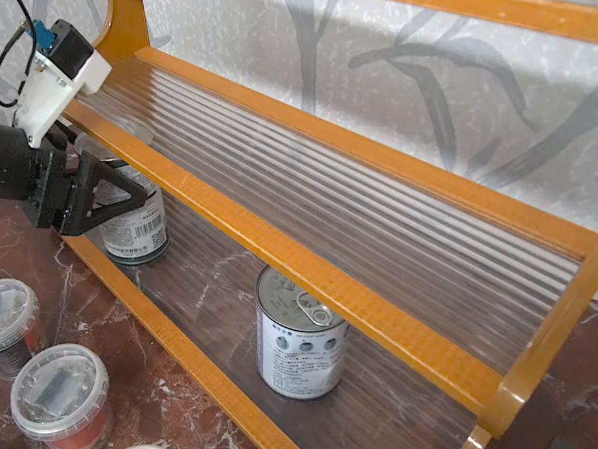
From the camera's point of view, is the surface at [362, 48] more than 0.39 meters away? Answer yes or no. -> Yes.
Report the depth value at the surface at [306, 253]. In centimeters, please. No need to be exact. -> Approximately 27 centimeters.
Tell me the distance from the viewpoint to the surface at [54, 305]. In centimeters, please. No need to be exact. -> That's 42 centimeters.
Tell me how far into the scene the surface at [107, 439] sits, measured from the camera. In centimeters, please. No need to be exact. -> I'd estimate 33 centimeters.
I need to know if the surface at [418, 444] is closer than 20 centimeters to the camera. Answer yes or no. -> No.
